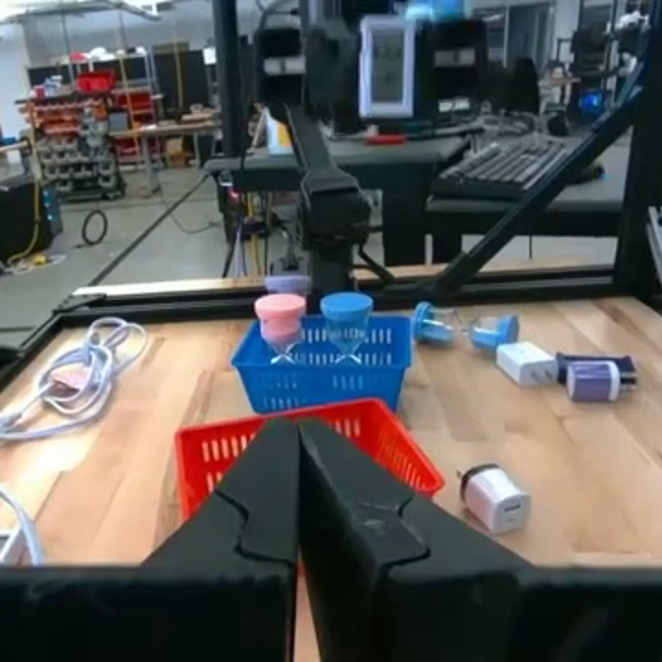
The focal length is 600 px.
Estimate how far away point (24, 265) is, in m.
4.21
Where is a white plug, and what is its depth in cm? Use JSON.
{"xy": [526, 361], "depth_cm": 53.8}
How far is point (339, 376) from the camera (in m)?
0.49
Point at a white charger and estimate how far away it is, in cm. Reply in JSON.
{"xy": [499, 504], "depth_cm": 36.7}
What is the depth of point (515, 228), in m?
0.71
